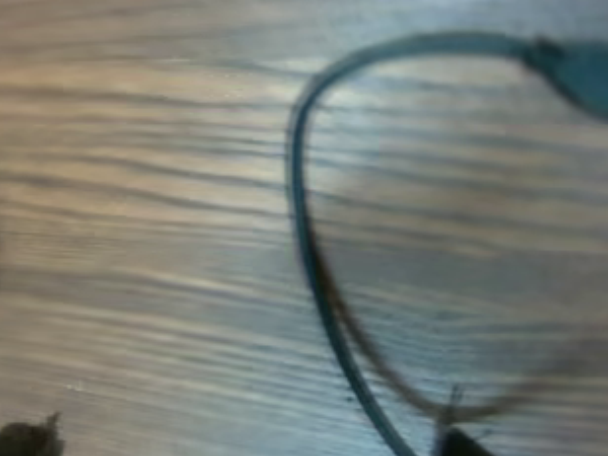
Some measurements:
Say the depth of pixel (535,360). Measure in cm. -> Pixel (535,360) sits about 19.1 cm away.
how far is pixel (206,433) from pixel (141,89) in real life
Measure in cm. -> I get 11.9 cm.
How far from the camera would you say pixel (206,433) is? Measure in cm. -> Estimated at 22.2 cm.
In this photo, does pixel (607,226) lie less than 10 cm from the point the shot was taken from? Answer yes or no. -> No.
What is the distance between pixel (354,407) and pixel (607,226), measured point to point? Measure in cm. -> My estimate is 9.2 cm.
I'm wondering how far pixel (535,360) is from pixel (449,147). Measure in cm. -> I get 6.7 cm.
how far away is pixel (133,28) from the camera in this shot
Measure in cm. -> The camera is 19.6 cm from pixel (133,28).
